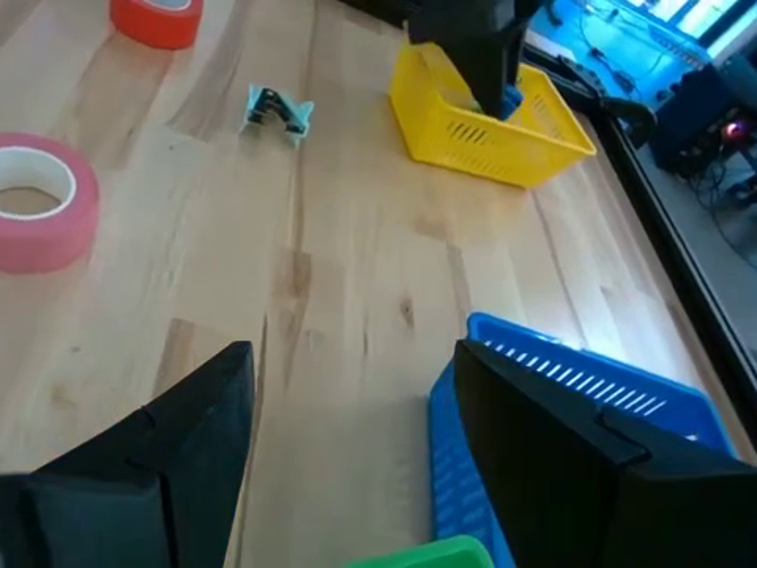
Work out how far the gripper fingertips are from the pink roll.
A) 14.3 inches
B) 6.6 inches
B)
